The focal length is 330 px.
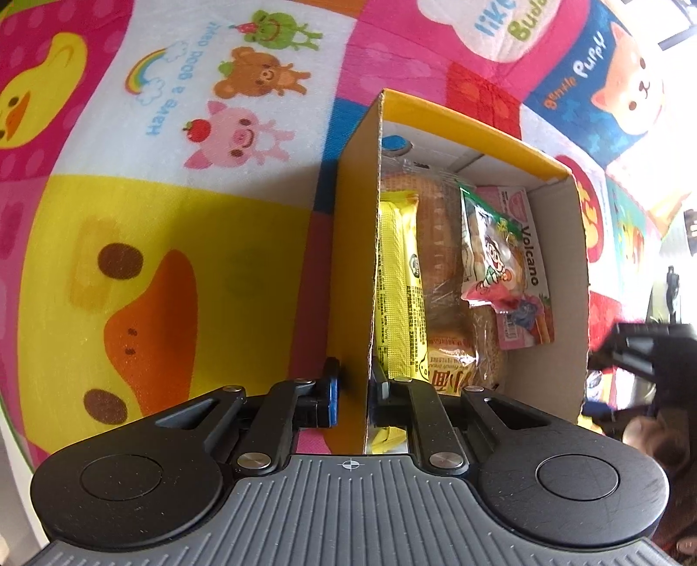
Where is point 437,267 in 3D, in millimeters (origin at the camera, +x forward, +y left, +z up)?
(184, -47, 11)

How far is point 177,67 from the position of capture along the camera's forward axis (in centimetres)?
18.0

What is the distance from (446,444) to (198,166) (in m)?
0.198

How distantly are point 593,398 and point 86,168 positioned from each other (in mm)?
524

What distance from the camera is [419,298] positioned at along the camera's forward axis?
165mm

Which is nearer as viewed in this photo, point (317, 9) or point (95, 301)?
point (95, 301)

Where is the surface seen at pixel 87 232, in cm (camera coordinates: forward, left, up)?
(15.1, 16.4, 3.3)

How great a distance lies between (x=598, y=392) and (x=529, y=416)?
348 millimetres

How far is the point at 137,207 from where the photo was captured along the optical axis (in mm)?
164

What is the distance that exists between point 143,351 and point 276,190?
0.415ft

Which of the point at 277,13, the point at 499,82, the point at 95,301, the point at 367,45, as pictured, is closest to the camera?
the point at 95,301

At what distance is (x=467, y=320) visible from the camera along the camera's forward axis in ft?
0.636

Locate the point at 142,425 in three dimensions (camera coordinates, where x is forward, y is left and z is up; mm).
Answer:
(63, 52, -34)

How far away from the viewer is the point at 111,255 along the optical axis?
155 millimetres

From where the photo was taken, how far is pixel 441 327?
7.39 inches

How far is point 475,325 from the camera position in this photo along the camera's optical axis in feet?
0.637

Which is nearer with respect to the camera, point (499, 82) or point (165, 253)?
point (165, 253)

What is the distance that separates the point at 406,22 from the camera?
216mm

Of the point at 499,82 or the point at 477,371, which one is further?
the point at 499,82

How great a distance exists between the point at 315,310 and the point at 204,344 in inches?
2.73

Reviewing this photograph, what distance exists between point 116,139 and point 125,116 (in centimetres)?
2.0

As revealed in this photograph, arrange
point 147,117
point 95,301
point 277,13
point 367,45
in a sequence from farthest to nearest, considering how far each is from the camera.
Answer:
point 367,45 > point 277,13 > point 147,117 > point 95,301

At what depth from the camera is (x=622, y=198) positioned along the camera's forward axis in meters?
0.384
